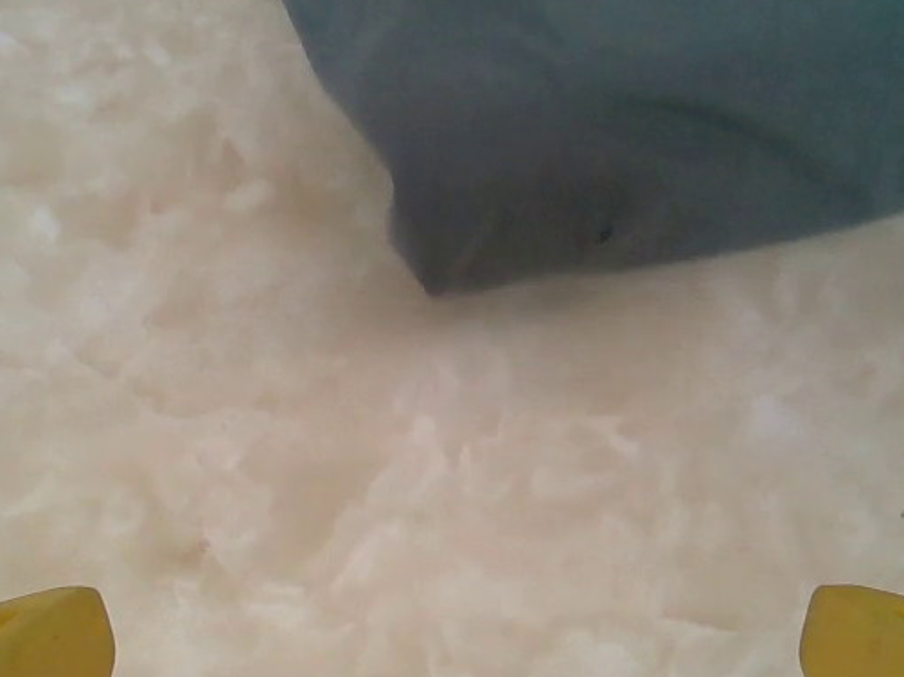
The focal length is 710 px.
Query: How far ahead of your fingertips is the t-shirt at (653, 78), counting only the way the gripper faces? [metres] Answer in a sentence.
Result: Projected onto the approach axis, the distance from the fingertips to the t-shirt at (653, 78) comes to 0.161 metres.
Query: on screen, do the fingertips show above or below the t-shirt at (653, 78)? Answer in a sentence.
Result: In the picture, the fingertips are below the t-shirt at (653, 78).
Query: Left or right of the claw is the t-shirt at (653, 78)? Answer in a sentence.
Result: To reach the t-shirt at (653, 78), the hand has to go right.
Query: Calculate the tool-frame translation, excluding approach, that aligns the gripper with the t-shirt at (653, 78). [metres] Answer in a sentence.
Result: Aligning the claw with the t-shirt at (653, 78) in gripper coordinates takes 0.060 metres to the right and 0.055 metres up.
